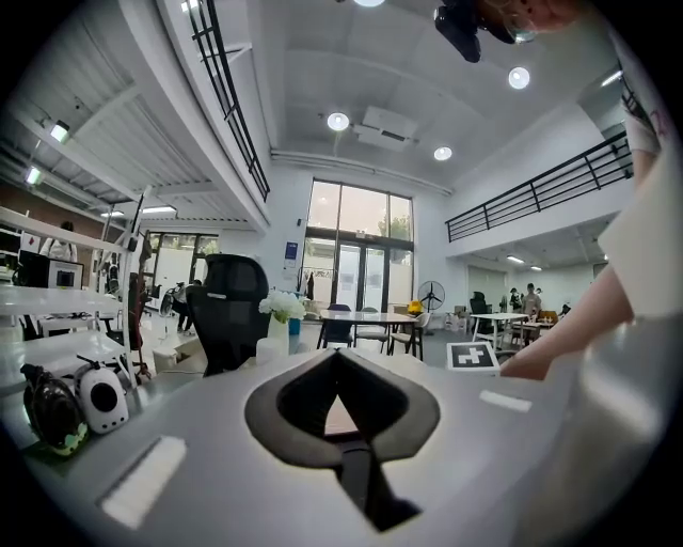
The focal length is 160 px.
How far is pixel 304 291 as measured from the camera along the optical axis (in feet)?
13.00

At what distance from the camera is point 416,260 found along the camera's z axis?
190.01 inches

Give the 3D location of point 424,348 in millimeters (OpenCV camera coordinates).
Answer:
(1681, 1531, 2794)

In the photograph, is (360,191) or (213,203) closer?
(213,203)

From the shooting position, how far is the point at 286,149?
4059mm

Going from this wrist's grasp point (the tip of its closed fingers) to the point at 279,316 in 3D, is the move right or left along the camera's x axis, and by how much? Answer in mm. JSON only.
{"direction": "left", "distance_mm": 193}

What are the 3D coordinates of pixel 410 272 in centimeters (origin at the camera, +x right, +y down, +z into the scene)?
(232.7, 4.8, 501.2)

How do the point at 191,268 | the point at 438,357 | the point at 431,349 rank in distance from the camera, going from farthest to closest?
the point at 191,268
the point at 431,349
the point at 438,357

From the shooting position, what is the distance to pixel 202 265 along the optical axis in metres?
3.81

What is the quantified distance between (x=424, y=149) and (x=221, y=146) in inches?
211.83

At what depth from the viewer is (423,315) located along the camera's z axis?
82.49 inches

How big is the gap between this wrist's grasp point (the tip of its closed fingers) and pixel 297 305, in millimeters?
394

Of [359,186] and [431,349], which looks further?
[359,186]

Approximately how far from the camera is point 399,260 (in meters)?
4.99

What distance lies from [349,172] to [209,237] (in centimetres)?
468.9

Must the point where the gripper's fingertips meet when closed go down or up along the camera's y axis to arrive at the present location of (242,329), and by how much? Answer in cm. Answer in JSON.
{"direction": "down", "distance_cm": 19.5}

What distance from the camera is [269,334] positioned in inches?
18.47

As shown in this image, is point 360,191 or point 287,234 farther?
point 360,191

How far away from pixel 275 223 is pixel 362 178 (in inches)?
120.74

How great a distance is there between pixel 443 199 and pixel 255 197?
626.8 cm

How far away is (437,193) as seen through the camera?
5.21 meters

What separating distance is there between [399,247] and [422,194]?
219.4cm

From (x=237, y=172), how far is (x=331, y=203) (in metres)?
3.10

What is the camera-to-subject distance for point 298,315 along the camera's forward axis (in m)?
0.47

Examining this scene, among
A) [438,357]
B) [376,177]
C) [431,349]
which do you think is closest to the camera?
[438,357]

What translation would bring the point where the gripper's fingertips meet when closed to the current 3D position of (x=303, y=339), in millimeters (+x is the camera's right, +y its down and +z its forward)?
(-718, 1303, 2935)

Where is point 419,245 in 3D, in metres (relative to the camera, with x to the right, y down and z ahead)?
(2.601, -0.849, 4.839)
